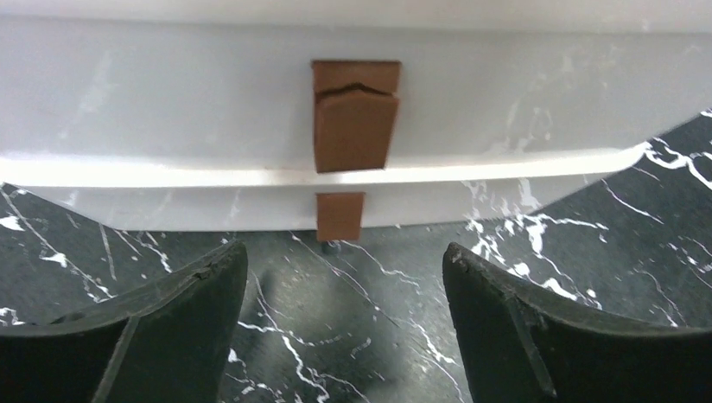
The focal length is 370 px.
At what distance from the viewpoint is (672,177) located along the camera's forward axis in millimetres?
250

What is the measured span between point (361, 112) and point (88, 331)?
0.234 ft

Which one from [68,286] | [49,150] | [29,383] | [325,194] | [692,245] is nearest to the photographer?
[29,383]

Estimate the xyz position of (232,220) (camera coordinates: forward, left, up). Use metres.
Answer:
(0.186, 0.062, -0.010)

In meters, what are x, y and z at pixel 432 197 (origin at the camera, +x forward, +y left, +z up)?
(0.176, -0.036, 0.002)

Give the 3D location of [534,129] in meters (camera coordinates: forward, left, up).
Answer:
(0.124, -0.059, 0.024)

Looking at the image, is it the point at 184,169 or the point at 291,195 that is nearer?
the point at 184,169

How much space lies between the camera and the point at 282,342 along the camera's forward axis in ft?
0.63

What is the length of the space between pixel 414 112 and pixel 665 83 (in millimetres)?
73

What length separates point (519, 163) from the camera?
0.481 ft

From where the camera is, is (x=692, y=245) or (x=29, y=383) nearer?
(x=29, y=383)

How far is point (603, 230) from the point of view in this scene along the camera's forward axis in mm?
233

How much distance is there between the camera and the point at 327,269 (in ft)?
0.68

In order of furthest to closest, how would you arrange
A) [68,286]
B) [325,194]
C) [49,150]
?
[68,286], [325,194], [49,150]

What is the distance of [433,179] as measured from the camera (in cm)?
14.1

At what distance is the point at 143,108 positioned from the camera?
0.320 feet

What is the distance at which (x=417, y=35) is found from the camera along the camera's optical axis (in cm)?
8.1

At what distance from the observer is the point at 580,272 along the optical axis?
0.731 feet

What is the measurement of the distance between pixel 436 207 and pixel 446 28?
120 millimetres

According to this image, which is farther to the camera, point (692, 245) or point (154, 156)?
point (692, 245)

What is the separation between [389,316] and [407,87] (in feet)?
0.46

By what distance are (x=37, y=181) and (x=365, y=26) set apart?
0.12 meters

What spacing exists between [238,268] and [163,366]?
0.06 m
